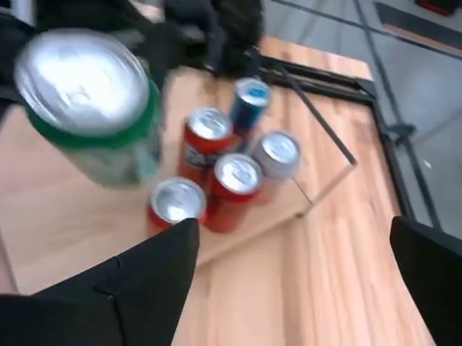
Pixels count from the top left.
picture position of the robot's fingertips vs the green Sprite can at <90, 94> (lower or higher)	Lower.
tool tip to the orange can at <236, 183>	260 mm.
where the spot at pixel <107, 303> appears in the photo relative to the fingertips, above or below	Below.
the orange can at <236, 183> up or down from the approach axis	Down.
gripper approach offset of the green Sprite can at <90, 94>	57 mm.
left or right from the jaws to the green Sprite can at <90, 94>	Left.
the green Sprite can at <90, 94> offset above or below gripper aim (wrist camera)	40 mm up.
